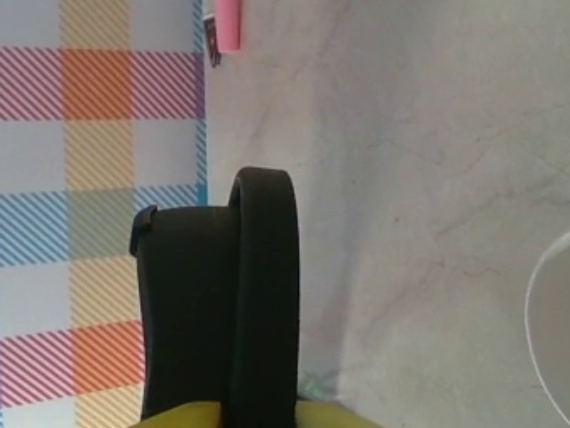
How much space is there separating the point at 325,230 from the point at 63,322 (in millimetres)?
412

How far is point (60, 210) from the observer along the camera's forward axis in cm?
80.8

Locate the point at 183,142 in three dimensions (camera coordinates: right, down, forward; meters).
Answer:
(-0.135, -0.095, 0.878)

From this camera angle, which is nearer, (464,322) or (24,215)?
(464,322)

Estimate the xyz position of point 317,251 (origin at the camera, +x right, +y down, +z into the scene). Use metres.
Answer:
(0.028, 0.033, 0.600)

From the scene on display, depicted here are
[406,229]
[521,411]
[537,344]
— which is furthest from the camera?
[406,229]

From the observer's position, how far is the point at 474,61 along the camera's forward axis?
1.358 ft

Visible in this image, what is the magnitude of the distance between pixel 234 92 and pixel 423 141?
321 mm

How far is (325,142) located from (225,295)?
46.8 cm

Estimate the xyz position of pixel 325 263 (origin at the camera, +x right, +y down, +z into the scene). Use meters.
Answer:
(0.035, 0.042, 0.586)

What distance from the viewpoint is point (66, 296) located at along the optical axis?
2.697 ft

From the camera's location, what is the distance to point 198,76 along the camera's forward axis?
0.880 meters

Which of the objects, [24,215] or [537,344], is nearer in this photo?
[537,344]

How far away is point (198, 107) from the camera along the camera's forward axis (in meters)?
0.884

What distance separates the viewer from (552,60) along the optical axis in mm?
364

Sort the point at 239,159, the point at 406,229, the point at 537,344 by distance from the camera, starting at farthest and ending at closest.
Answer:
the point at 239,159
the point at 406,229
the point at 537,344

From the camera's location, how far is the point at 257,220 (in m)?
0.109

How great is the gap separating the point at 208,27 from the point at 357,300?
15.43 inches

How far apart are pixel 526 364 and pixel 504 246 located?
0.227ft

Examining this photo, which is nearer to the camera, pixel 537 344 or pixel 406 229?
pixel 537 344

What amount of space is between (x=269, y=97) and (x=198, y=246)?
0.555 meters

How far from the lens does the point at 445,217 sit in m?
0.447

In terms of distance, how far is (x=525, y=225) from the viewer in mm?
390
